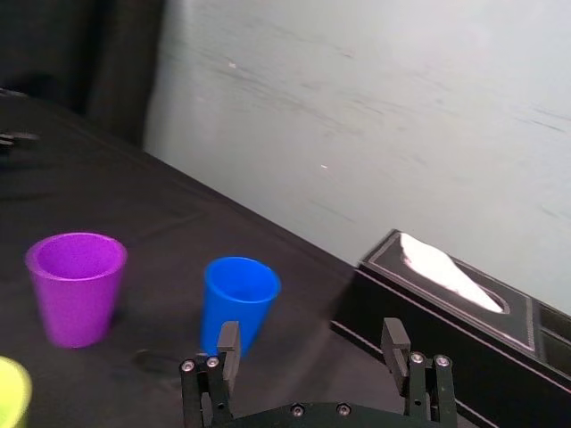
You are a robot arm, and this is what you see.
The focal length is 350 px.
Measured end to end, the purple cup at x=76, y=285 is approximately 9.5 cm.
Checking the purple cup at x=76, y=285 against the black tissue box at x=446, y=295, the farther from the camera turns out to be the black tissue box.
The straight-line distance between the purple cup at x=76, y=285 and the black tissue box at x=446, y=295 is 32.7 cm.
